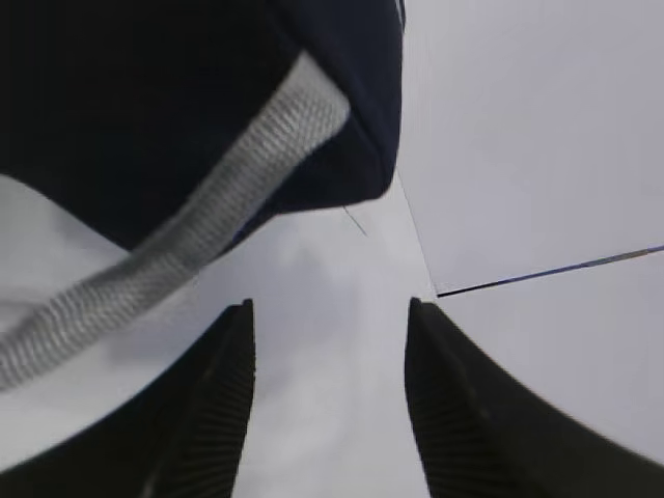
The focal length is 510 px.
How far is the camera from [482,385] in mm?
82

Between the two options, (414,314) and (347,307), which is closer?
(414,314)

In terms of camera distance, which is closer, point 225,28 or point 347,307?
point 225,28

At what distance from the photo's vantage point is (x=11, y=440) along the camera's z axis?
9.21 inches

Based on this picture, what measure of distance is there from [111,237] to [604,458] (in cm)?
15.0

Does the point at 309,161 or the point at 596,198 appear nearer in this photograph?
the point at 309,161

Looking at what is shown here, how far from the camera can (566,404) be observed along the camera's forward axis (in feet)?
1.456

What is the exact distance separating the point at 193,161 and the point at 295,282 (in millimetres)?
254

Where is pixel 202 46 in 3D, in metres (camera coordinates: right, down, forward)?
(-0.030, -0.041, 0.115)

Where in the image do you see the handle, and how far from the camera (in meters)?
(177, 250), 0.132 meters

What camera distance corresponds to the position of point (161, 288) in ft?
0.441

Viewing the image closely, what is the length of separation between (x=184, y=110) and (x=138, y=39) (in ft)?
0.069

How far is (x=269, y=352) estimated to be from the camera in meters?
0.352

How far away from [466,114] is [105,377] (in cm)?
36.5

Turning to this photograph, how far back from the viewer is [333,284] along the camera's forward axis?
0.418m

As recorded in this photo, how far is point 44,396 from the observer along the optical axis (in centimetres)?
24.9

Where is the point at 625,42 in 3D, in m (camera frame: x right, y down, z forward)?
(0.216, -0.140, 0.382)

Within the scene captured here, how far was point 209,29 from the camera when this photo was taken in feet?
0.367
